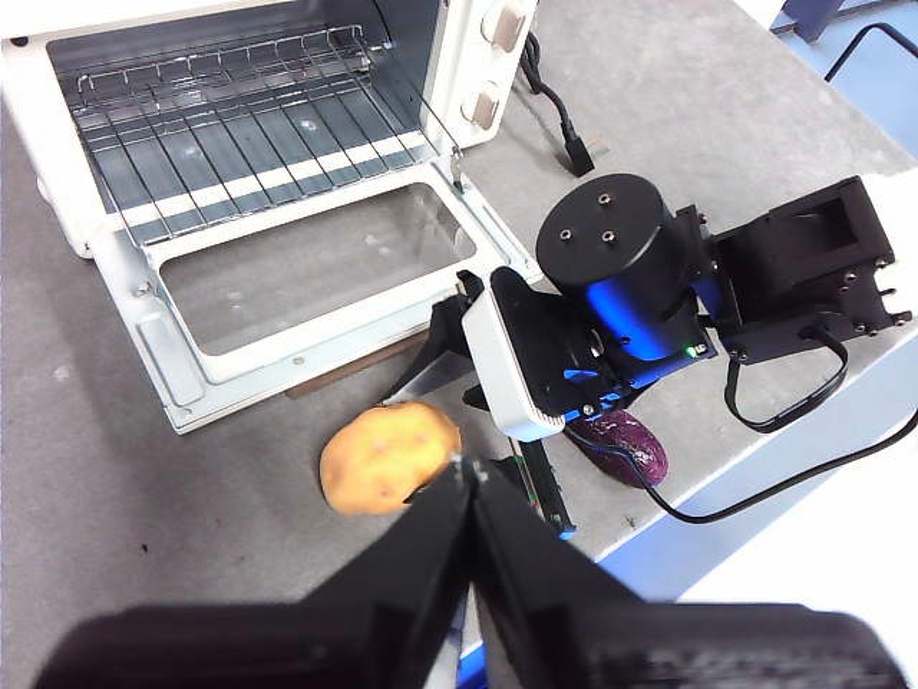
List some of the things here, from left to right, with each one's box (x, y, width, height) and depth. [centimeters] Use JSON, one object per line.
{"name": "white toaster oven", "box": [1, 0, 538, 433], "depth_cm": 50.0}
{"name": "metal wire rack", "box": [69, 24, 384, 221], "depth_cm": 52.8}
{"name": "orange potato", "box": [320, 402, 142, 112], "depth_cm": 40.3}
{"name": "purple sweet potato", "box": [569, 411, 99, 77], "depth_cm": 46.2}

